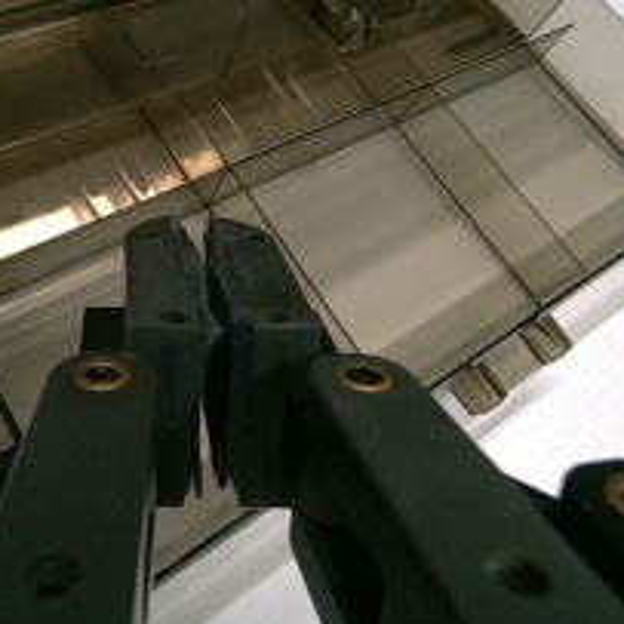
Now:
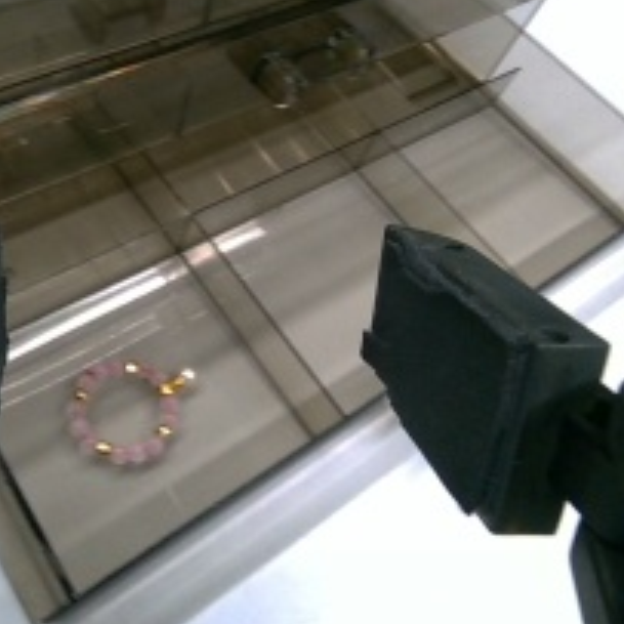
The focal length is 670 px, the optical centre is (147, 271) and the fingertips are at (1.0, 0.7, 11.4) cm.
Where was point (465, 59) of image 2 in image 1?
[512, 12]
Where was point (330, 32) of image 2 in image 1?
out of view
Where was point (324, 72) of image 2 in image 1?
[389, 12]
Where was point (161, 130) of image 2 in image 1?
[204, 67]
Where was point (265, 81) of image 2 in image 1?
[329, 17]
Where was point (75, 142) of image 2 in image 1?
[96, 76]
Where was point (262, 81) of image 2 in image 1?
[325, 17]
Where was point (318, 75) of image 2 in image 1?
[383, 15]
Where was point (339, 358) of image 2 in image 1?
[380, 328]
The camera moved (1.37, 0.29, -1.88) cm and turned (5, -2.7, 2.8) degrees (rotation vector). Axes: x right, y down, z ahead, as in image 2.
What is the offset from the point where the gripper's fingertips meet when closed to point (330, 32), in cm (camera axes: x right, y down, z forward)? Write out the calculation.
In image 1: out of view, so can't triangulate
Estimated depth ≈ 16.7 cm
Right of the camera = (x − centre x) × depth / focal length = (330 − 147) × 16.7 / 670 = 4.6 cm
Down from the camera = (y − centre y) × depth / focal length = (32 − 271) × 16.7 / 670 = -6.0 cm
Offset = (right, down, depth) − fingertips = (4.6, -6.0, 16.7) − (1.0, 0.7, 11.4) = (3.6, -6.7, 5.3) cm
If I closed now, would that point be between the fingertips? no
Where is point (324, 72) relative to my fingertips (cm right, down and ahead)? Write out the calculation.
In image 1: (389, 12)
Lens distortion: small
With the camera's turn undone = (389, 12) rotated by (-5, 2.7, -2.8) degrees = (406, 61)
Disparity in x = 406 − 324 = 82 px
Pixels from centre = 406 − 147 = 259 px
Depth = (focal length × move right − pixels from centre × move ahead) / disparity = (670 × 1.37 − 259 × (-1.88)) / 82 = (917.9 − (-486.92)) / 82 = 1404.82 / 82 = 17.1 cm
Right of the camera = (x − centre x) × depth / focal length = (324 − 147) × 17.1 / 670 = 4.5 cm
Down from the camera = (y − centre y) × depth / focal length = (72 − 271) × 17.1 / 670 = -5.1 cm
Offset = (right, down, depth) − fingertips = (4.5, -5.1, 17.1) − (1.0, 0.7, 11.4) = (3.5, -5.8, 5.7) cm
If I closed now, would that point be between the fingertips? no
